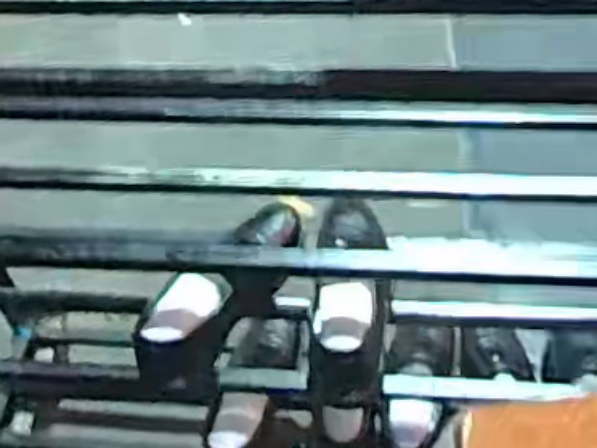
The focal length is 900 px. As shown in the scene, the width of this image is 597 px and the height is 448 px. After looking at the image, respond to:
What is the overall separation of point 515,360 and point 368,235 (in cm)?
30.4

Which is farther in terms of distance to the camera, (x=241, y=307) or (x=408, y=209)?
(x=408, y=209)

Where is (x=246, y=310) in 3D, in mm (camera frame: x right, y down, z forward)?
(-65, 109, 1143)

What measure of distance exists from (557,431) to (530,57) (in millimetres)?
1875

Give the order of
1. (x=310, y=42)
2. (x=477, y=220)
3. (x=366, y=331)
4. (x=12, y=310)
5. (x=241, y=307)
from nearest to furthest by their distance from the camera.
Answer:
(x=366, y=331)
(x=241, y=307)
(x=12, y=310)
(x=477, y=220)
(x=310, y=42)

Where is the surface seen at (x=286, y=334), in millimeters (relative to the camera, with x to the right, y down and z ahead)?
(-17, 165, 1347)

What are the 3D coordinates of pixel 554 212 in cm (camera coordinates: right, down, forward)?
(46.6, -2.0, 161.9)

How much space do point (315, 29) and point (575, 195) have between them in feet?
2.629

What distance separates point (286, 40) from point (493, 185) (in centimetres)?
71.5

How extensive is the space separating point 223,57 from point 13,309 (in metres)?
0.921

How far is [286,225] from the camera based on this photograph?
1163 millimetres

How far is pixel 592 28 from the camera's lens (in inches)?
86.49

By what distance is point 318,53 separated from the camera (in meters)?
2.078

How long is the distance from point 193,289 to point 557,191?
32.23 inches

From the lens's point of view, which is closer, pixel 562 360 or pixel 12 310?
pixel 562 360

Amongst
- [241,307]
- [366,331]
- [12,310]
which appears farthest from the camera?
[12,310]

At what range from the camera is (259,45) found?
2139 millimetres

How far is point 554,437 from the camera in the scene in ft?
1.638

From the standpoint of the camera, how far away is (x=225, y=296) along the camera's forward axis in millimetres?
1041

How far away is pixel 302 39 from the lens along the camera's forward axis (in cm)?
218.0

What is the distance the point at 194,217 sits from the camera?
161.9cm

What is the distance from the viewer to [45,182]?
102.2cm

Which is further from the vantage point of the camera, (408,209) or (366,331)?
(408,209)
